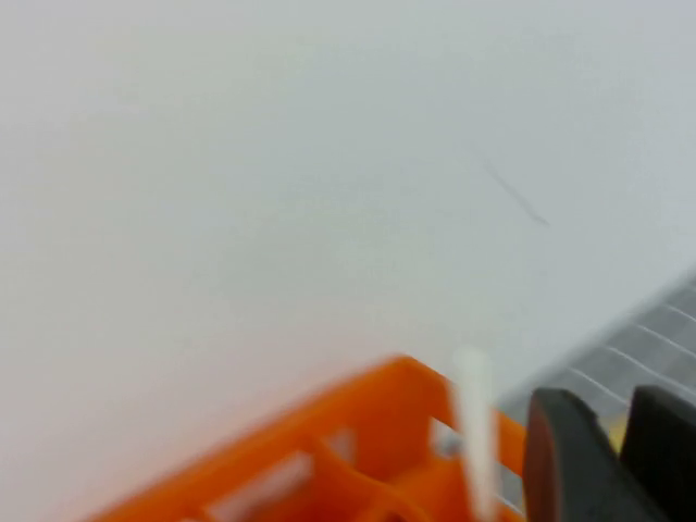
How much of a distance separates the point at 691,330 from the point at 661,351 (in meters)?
0.053

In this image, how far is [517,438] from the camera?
35.9cm

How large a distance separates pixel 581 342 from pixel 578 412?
1.805 feet

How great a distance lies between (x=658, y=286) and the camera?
26.88 inches

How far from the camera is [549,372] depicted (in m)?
0.588

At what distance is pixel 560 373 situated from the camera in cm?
59.6

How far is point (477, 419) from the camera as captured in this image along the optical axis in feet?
1.147

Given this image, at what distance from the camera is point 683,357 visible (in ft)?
2.014

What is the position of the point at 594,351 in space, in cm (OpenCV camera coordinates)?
(23.7, 7.8, 62.5)

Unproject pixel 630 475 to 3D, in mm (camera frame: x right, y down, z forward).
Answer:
(36, 26, 82)

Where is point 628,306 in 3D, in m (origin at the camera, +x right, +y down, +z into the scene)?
(0.280, 0.036, 0.653)

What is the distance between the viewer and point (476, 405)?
35.5cm

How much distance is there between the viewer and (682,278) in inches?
27.83

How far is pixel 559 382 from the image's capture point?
588 millimetres
